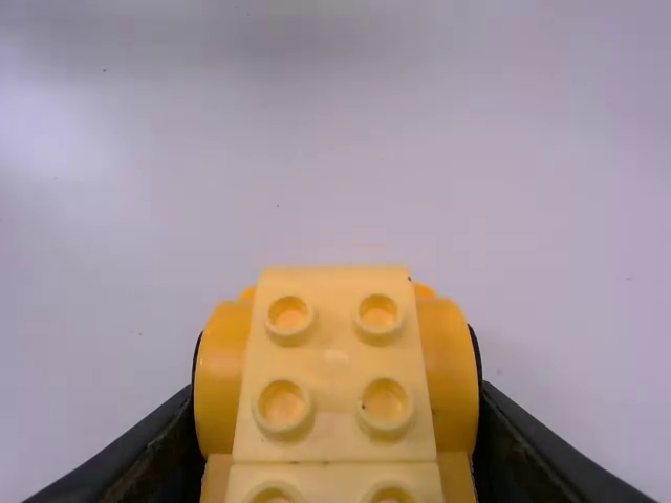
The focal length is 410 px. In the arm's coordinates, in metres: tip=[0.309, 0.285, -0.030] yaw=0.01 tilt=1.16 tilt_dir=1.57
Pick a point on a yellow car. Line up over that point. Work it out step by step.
Yellow car: at (337, 362)
Spot straight below the gripper: (339, 407)
Error right in the image ≈ -0.001 m
Error up in the image ≈ -0.003 m
Image right, in the arm's axes = (cos(yaw), sin(yaw)) = (cos(0.01), sin(0.01)) = (1.000, 0.010)
Image up, in the arm's axes = (-sin(yaw), cos(yaw)) = (-0.010, 1.000)
Move = error right × image right + error up × image up = -0.001 × (1.000, 0.010) + (-0.003) × (-0.010, 1.000) = (-0.001, -0.003) m
Target = tip + move = (0.309, 0.285) + (-0.001, -0.003) = (0.308, 0.282) m
Distance to move = √((-0.001)² + (-0.003)²) = 0.003 m
Lined up already (within 0.02 m)? 0.003 < 0.02, so yes
